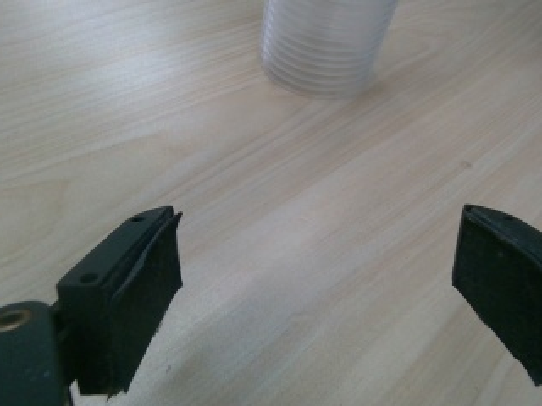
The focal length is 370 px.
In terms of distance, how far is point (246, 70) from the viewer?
0.218 m

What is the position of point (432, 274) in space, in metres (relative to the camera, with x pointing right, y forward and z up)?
(0.069, 0.154, -0.031)

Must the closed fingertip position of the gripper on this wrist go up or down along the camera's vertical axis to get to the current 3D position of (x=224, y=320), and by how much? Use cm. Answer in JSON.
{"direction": "down", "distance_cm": 3.6}

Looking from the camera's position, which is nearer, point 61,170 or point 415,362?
point 415,362

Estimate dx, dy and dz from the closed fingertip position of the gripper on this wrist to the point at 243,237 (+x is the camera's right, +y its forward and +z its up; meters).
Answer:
(-0.025, 0.041, -0.008)

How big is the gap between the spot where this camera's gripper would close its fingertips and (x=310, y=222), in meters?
0.050

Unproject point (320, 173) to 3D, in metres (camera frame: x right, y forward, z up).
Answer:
(0.024, 0.179, 0.014)

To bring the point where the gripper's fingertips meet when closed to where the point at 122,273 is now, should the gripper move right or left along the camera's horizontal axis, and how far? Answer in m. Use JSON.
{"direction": "left", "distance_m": 0.041}

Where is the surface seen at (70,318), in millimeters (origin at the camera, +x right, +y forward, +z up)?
(-35, 64, -20)

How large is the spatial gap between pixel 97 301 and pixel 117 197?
4.05 inches

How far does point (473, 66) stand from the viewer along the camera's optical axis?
252mm

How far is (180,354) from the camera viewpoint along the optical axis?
0.410 feet

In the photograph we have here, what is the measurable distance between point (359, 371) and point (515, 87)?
22.6cm

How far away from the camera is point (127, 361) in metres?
0.070

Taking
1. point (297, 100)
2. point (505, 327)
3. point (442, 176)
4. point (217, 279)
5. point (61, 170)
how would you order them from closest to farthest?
point (505, 327) → point (217, 279) → point (61, 170) → point (442, 176) → point (297, 100)

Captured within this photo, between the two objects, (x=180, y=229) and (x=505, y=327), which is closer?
(x=505, y=327)

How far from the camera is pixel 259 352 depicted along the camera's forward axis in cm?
12.8

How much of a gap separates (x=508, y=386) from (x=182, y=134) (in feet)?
0.569

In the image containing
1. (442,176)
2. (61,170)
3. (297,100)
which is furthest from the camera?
(297,100)

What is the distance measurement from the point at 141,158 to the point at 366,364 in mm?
130

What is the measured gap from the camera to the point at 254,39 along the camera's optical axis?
0.781 ft

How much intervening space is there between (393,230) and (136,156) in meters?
0.123

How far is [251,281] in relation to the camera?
5.62 inches

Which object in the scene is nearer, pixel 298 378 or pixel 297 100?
pixel 298 378

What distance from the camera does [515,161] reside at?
7.91 inches

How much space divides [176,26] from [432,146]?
0.575 ft

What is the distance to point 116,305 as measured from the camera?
6.5 cm
